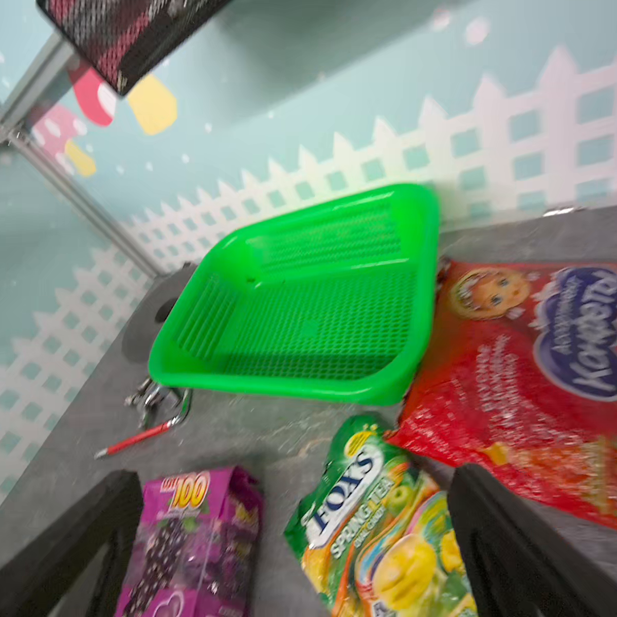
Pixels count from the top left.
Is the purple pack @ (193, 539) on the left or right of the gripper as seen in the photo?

Left.

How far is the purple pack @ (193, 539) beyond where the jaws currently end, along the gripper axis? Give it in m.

About 0.13m.

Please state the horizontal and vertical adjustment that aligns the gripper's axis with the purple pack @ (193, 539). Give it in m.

Left: 0.10m, down: 0.24m.

